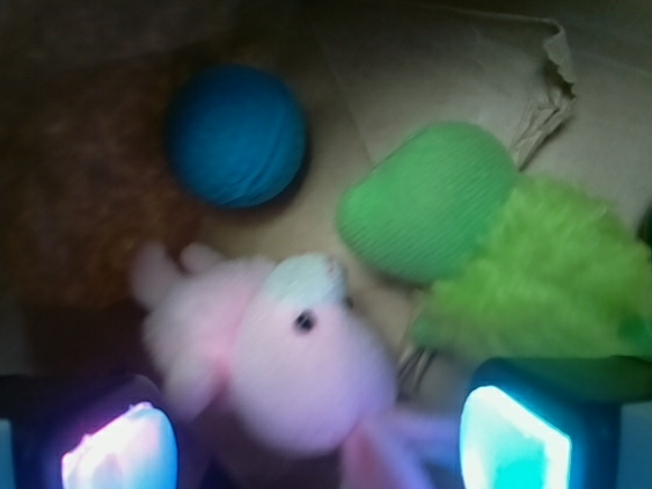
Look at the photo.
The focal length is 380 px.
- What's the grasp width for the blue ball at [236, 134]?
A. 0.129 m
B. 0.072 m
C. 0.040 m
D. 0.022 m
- C.
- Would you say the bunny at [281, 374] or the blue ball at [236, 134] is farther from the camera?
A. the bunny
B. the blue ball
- B.
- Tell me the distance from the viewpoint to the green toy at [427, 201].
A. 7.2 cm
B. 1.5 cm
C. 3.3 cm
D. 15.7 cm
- A.
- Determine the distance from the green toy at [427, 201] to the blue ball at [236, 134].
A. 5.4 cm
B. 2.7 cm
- A.
